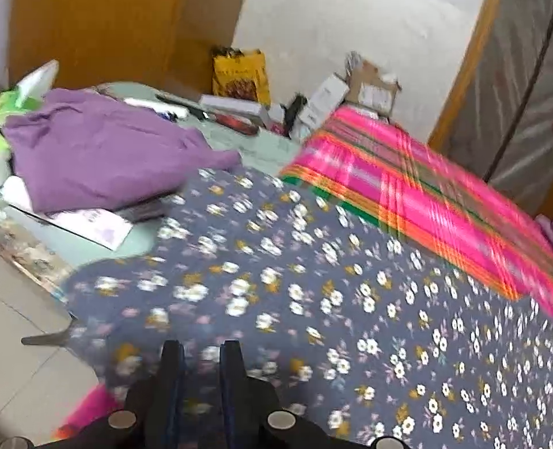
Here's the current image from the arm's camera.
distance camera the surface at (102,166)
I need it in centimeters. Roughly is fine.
37 centimeters
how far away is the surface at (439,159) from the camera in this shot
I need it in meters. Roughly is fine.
0.63 meters
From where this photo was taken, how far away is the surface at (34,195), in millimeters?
292 millimeters
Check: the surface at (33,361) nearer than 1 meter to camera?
Yep
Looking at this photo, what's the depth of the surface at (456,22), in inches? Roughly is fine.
45 inches
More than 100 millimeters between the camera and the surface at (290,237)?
Yep
